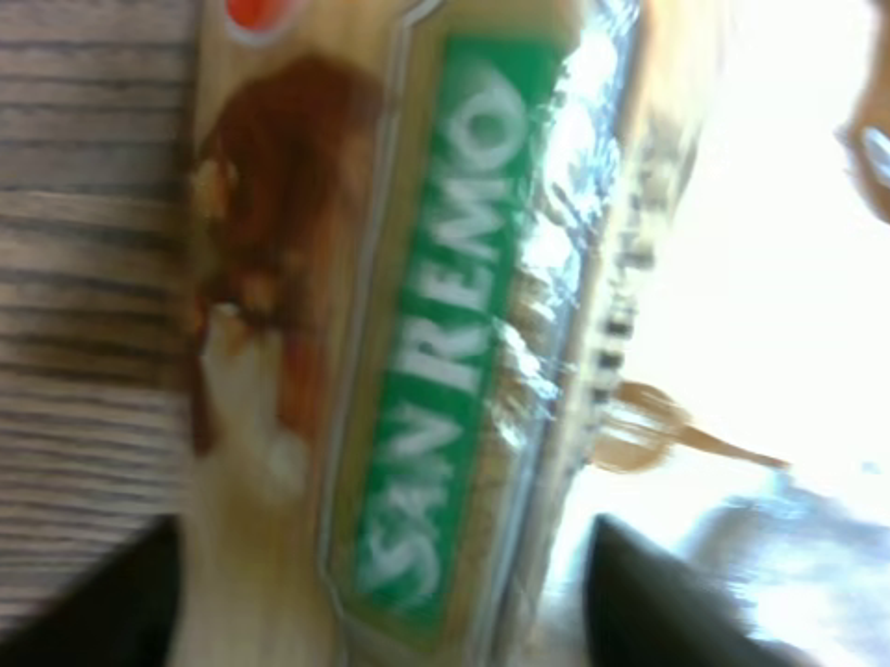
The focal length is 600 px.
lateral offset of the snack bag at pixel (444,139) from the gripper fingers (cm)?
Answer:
right: 1 centimetre
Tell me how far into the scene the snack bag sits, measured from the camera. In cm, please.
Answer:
around 7 centimetres
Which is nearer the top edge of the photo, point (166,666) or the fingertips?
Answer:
the fingertips
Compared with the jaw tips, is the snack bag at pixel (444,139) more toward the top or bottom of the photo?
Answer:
top
